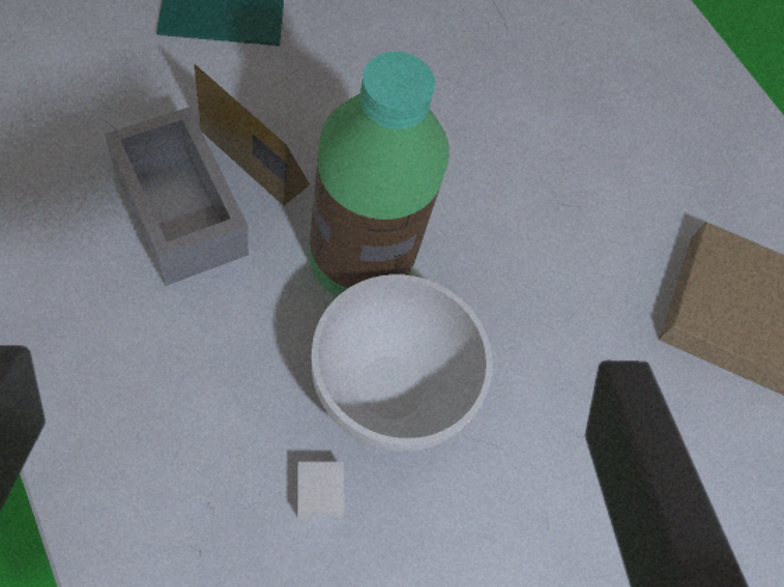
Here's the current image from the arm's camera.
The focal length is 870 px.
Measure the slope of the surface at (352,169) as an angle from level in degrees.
around 61 deg

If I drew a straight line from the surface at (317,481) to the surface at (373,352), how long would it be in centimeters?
around 7.8 centimetres

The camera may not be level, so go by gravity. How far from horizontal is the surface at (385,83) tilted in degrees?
around 0 deg

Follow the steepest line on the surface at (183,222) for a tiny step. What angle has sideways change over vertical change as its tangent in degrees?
around 90 deg

